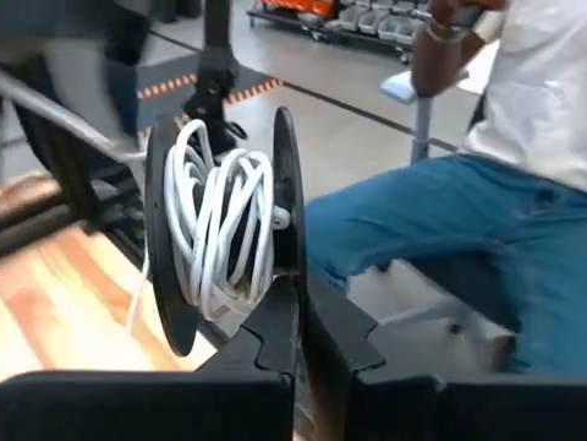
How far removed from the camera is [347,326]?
0.238 ft

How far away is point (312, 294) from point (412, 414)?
0.149ft

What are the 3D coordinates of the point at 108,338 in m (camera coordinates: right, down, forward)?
(-0.198, 0.126, 0.406)

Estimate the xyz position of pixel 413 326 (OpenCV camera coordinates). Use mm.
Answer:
(382, 338, 1292)

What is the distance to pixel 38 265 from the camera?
0.480m

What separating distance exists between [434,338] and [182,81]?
7.703 feet

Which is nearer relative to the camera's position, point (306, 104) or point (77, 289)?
point (77, 289)

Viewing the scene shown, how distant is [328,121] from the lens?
2335 mm

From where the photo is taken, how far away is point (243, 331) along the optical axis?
0.226 ft

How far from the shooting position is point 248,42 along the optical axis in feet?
11.301

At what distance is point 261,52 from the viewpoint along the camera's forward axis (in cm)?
324.8

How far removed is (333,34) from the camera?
3.360 metres

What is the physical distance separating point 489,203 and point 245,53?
2966 millimetres

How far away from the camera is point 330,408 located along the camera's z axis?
0.238 ft

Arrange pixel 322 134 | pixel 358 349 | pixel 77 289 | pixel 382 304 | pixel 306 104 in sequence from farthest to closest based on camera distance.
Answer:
pixel 306 104, pixel 322 134, pixel 382 304, pixel 77 289, pixel 358 349

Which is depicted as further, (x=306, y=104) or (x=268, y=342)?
(x=306, y=104)

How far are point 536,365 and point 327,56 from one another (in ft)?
9.872
